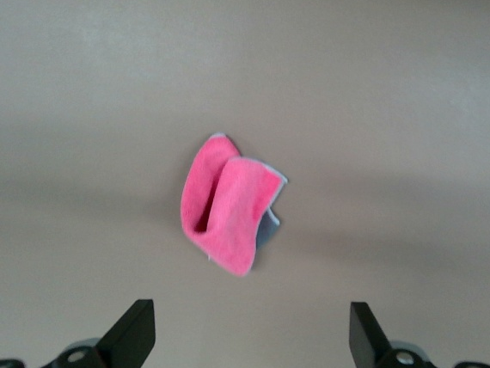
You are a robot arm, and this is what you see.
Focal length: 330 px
### Test: the towel width greater than 0.08 m? Format: JSON
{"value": true}

### So how far away from us is the towel in this picture (m)? Format: JSON
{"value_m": 0.41}

